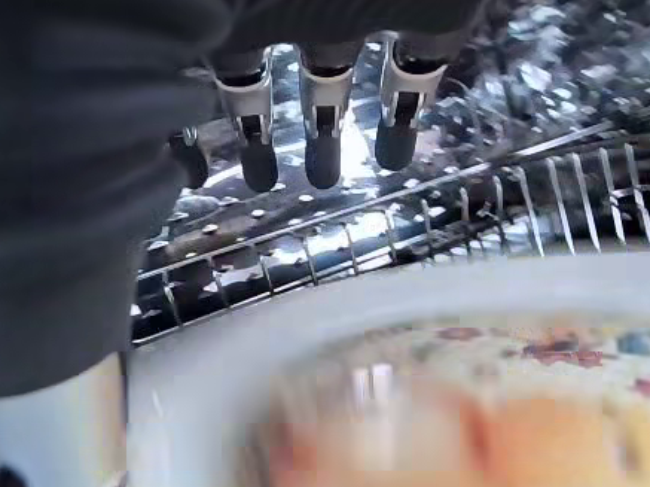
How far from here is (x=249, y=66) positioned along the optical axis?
0.122 metres

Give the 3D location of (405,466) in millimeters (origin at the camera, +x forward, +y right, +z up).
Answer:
(116, 19, -53)

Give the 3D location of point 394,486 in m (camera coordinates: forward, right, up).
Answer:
(0.113, 0.016, -0.056)

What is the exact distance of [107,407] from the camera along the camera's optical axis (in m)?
0.074

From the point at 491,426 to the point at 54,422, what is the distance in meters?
0.103

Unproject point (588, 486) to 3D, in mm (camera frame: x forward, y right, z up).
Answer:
(105, 55, -51)

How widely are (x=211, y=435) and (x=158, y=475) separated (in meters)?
0.016

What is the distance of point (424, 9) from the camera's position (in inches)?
3.28

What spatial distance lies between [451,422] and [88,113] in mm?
116

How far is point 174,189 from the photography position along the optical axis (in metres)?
0.067

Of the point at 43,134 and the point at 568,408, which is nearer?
the point at 43,134

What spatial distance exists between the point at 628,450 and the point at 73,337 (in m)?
0.125

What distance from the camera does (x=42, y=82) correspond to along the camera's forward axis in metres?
0.045

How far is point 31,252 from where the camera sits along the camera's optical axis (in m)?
0.052

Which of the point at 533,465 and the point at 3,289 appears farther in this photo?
the point at 533,465

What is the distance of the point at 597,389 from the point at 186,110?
0.141 meters

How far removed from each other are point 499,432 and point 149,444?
0.090m

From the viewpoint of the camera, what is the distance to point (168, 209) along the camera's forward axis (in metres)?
0.068

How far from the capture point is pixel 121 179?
0.057 m

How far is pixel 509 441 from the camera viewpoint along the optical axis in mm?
121

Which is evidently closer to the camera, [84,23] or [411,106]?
[84,23]
